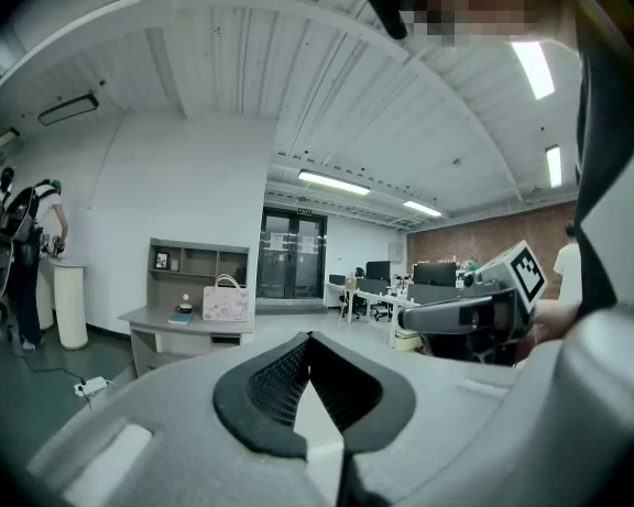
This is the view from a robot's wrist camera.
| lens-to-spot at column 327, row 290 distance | 4.34 m. |
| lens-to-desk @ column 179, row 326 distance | 0.87 m. |
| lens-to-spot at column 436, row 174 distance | 2.46 m. |
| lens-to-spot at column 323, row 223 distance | 4.51 m. |
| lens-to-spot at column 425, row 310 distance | 0.16 m. |
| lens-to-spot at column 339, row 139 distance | 2.01 m. |
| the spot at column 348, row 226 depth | 4.74 m. |
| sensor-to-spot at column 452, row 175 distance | 2.37 m. |
